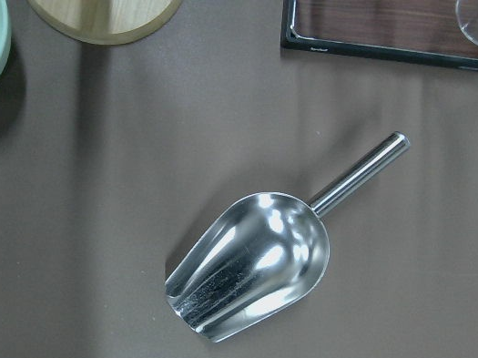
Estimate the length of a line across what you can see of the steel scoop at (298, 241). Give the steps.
True size ≈ 8.1 cm
Edges: (272, 192), (319, 279)
Size in the image = sqrt((319 - 272)^2 + (279 - 192)^2) = 99 px
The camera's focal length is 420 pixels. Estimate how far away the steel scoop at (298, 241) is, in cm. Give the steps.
Depth = focal length * true size / size in the image = 420 * 8.1 / 99 = 34.4 cm
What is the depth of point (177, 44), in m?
0.362
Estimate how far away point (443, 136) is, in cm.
38.9
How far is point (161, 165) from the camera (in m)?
0.365
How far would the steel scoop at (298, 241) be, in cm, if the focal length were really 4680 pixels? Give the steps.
Depth = focal length * true size / size in the image = 4680 * 8.1 / 99 = 382.9 cm
